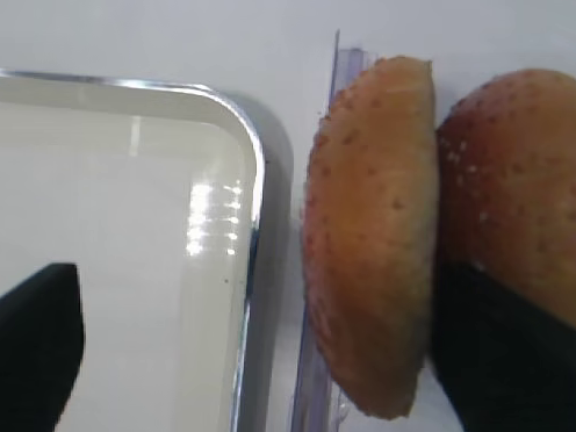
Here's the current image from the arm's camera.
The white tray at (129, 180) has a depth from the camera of 22.5 centimeters.
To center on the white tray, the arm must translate left.
